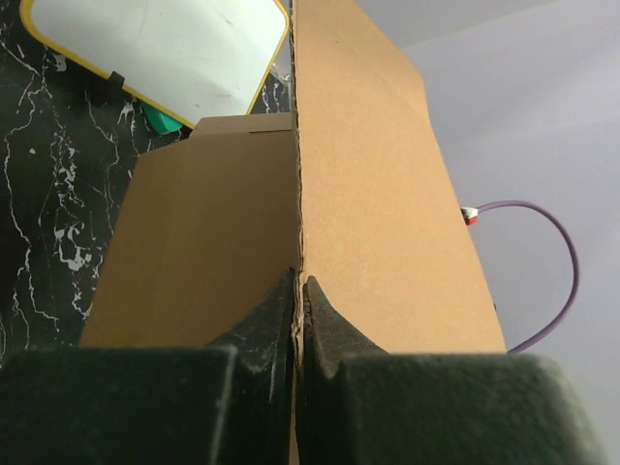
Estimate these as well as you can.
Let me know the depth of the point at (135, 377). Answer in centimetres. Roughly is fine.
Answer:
3cm
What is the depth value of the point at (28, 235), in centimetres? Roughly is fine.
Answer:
31cm
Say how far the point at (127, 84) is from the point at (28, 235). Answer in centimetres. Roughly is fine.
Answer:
18cm
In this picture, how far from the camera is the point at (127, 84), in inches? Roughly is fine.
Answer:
15in
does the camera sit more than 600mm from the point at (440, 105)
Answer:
yes
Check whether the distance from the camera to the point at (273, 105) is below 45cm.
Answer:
no
